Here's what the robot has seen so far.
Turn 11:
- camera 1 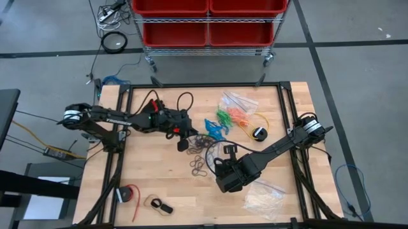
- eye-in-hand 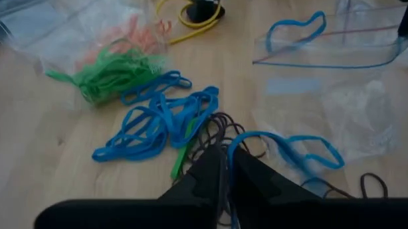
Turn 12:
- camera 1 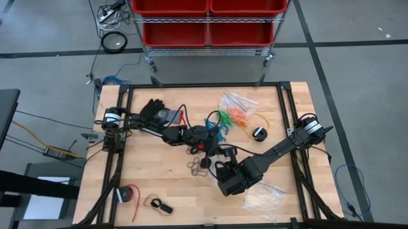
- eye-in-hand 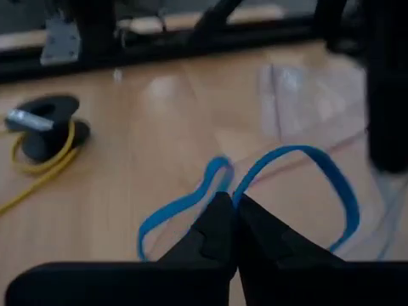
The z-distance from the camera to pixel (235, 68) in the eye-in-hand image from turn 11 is 12 inches.
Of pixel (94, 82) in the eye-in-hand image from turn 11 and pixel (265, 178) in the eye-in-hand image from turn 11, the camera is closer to pixel (265, 178) in the eye-in-hand image from turn 11.
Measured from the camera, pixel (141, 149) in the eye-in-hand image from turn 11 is 9 inches away.
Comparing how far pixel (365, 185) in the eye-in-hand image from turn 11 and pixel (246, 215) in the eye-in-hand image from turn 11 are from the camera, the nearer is pixel (246, 215) in the eye-in-hand image from turn 11.
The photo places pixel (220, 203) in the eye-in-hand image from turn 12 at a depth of 4 inches.
